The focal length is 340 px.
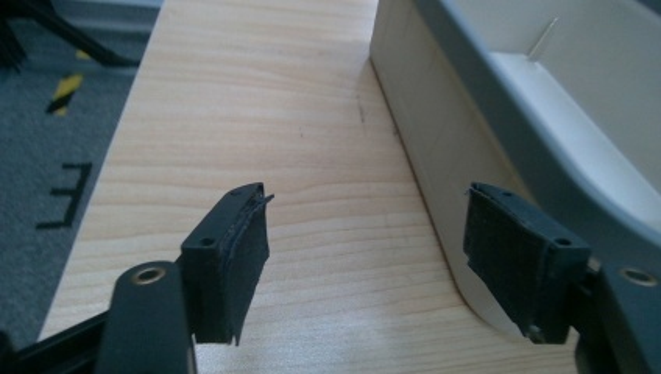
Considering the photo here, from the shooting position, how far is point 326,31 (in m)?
0.298

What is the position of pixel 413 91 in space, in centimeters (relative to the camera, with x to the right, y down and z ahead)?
(4.8, -5.5, 19.3)

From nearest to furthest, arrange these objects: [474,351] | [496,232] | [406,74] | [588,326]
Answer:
[588,326]
[496,232]
[474,351]
[406,74]

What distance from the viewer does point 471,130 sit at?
14.0 cm

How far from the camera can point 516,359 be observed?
147mm

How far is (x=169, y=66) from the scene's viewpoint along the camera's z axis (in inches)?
9.15

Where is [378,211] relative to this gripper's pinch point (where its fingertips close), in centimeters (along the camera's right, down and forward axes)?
(1.6, 0.6, 7.1)

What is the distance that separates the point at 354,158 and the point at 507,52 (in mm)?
221

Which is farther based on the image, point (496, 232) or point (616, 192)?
point (616, 192)

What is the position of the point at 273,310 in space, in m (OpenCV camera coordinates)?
(-0.024, 0.053, 0.144)

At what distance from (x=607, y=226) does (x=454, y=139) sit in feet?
0.250

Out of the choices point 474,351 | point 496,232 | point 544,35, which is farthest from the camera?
point 544,35

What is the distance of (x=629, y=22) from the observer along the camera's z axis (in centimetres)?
24.9

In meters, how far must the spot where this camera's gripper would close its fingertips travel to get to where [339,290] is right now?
0.057

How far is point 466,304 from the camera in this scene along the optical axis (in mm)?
159

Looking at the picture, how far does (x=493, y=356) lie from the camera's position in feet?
0.479

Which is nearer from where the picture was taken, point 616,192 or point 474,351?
point 474,351

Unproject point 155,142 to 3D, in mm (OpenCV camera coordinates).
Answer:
(-99, -25, 189)

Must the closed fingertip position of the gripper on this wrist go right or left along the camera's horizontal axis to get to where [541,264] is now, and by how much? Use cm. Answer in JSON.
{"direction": "right", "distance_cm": 3.4}

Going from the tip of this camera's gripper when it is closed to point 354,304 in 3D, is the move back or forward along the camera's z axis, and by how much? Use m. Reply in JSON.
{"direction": "forward", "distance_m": 0.037}

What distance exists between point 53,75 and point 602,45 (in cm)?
132.9

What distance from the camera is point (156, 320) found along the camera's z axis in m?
0.054

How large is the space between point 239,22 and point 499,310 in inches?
11.05

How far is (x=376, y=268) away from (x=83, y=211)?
85.3 cm

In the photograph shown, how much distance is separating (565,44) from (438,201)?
0.773 ft

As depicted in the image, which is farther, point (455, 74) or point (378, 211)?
point (378, 211)

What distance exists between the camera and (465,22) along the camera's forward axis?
14.3 cm
